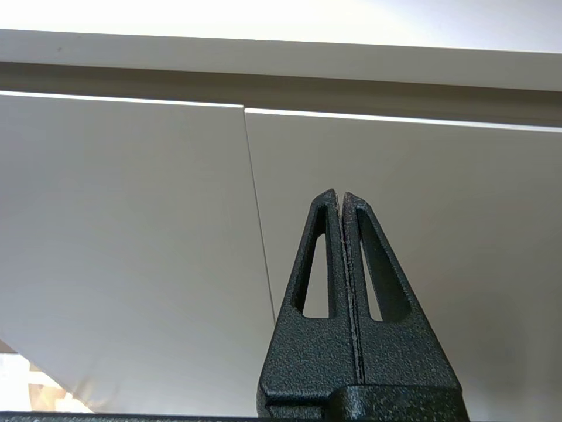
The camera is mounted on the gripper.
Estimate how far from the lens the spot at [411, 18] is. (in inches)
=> 10
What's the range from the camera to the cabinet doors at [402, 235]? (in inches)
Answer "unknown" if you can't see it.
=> 14
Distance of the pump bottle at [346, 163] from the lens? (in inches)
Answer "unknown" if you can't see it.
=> unknown
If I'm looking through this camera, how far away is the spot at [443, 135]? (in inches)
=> 11
